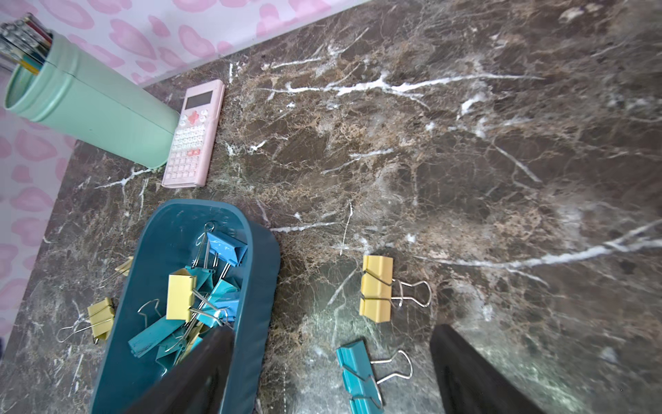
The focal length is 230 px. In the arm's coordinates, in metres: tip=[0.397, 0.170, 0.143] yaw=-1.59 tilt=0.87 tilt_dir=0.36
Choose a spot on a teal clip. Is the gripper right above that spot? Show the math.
Teal clip: pixel (357, 373)
Going straight down, the gripper lands at: (381, 316)
Error right in the picture ≈ -0.022 m
Error up in the picture ≈ -0.040 m
Picture right, in the arm's axes = (cos(yaw), sin(yaw)) = (cos(-1.59), sin(-1.59)) = (-0.019, -1.000)
Picture up, in the arm's axes = (-sin(yaw), cos(yaw)) = (1.000, -0.019)
Move = error right × picture right + error up × picture up = -0.022 × (-0.019, -1.000) + (-0.040) × (1.000, -0.019) = (-0.040, 0.023) m
New position = tip + move = (0.397, 0.170) + (-0.040, 0.023) = (0.357, 0.193) m
Length of the move = √((-0.040)² + 0.023²) = 0.046 m
Lined up (within 0.02 m)? 0.046 ≥ 0.02, so no
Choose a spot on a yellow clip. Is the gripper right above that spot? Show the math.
Yellow clip: pixel (376, 287)
Going straight down, the gripper lands at: (381, 316)
Error right in the picture ≈ -0.002 m
Error up in the picture ≈ 0.021 m
Picture right, in the arm's axes = (cos(yaw), sin(yaw)) = (cos(-1.59), sin(-1.59)) = (-0.019, -1.000)
Picture up, in the arm's axes = (-sin(yaw), cos(yaw)) = (1.000, -0.019)
Move = error right × picture right + error up × picture up = -0.002 × (-0.019, -1.000) + 0.021 × (1.000, -0.019) = (0.021, 0.002) m
New position = tip + move = (0.397, 0.170) + (0.021, 0.002) = (0.418, 0.172) m
Length of the move = √(0.021² + 0.002²) = 0.021 m
Lined up (within 0.02 m)? 0.021 ≥ 0.02, so no
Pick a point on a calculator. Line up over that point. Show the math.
Calculator: pixel (193, 137)
Going straight down, the gripper lands at: (381, 316)
Error right in the picture ≈ -0.267 m
Error up in the picture ≈ 0.222 m
Picture right, in the arm's axes = (cos(yaw), sin(yaw)) = (cos(-1.59), sin(-1.59)) = (-0.019, -1.000)
Picture up, in the arm's axes = (-sin(yaw), cos(yaw)) = (1.000, -0.019)
Move = error right × picture right + error up × picture up = -0.267 × (-0.019, -1.000) + 0.222 × (1.000, -0.019) = (0.227, 0.263) m
New position = tip + move = (0.397, 0.170) + (0.227, 0.263) = (0.624, 0.433) m
Length of the move = √(0.227² + 0.263²) = 0.347 m
Lined up already (within 0.02 m)? 0.347 ≥ 0.02, so no
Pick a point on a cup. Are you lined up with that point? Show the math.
Cup: pixel (93, 104)
Going straight down, the gripper lands at: (381, 316)
Error right in the picture ≈ -0.327 m
Error up in the picture ≈ 0.223 m
Picture right, in the arm's axes = (cos(yaw), sin(yaw)) = (cos(-1.59), sin(-1.59)) = (-0.019, -1.000)
Picture up, in the arm's axes = (-sin(yaw), cos(yaw)) = (1.000, -0.019)
Move = error right × picture right + error up × picture up = -0.327 × (-0.019, -1.000) + 0.223 × (1.000, -0.019) = (0.229, 0.323) m
New position = tip + move = (0.397, 0.170) + (0.229, 0.323) = (0.626, 0.493) m
Length of the move = √(0.229² + 0.323²) = 0.396 m
Lined up (within 0.02 m)? 0.396 ≥ 0.02, so no
